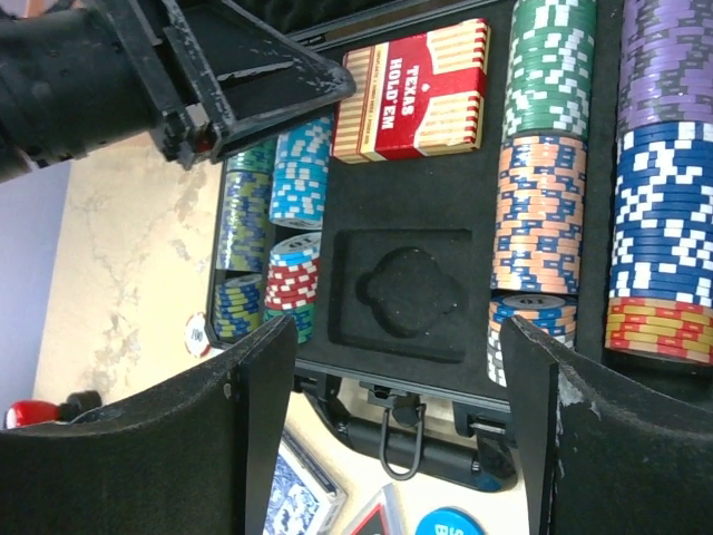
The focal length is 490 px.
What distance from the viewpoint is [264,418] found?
0.117m

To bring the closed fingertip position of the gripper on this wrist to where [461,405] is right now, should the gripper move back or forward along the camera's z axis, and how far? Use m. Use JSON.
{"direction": "forward", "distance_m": 0.083}

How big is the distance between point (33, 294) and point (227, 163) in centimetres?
51.0

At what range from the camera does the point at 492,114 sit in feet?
0.770

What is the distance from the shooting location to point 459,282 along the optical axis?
251mm

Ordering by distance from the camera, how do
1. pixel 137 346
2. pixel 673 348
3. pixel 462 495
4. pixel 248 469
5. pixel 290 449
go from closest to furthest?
pixel 248 469, pixel 673 348, pixel 462 495, pixel 290 449, pixel 137 346

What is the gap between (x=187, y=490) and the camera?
77 millimetres

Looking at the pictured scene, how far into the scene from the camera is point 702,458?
4.7cm

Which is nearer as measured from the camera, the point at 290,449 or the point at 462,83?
the point at 462,83

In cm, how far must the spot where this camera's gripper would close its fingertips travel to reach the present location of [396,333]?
12.8

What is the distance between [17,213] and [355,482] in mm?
600

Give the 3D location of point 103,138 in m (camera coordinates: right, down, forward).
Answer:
(-0.114, -0.058, 0.231)

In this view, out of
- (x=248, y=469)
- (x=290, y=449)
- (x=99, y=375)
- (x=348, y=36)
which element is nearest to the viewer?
(x=248, y=469)

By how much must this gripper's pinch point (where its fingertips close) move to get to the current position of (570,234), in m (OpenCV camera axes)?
(0.078, -0.032, 0.049)

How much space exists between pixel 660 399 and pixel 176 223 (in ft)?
1.594

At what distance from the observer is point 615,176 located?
0.648 ft

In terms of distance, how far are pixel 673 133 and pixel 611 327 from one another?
78 millimetres

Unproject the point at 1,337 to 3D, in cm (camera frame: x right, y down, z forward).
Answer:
(-46.6, 9.2, 67.9)

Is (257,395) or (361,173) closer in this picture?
(257,395)

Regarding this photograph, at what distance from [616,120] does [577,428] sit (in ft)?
0.538

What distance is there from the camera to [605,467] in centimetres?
7.0

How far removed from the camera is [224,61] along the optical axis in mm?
232

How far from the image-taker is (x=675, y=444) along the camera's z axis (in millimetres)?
52

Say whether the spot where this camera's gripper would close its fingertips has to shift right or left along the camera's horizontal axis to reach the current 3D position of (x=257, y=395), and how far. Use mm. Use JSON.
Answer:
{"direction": "left", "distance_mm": 35}

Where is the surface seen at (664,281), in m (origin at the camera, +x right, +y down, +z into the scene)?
(0.114, 0.005, 0.167)

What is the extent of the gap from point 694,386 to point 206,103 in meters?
0.231

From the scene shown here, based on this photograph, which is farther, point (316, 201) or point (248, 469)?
point (316, 201)
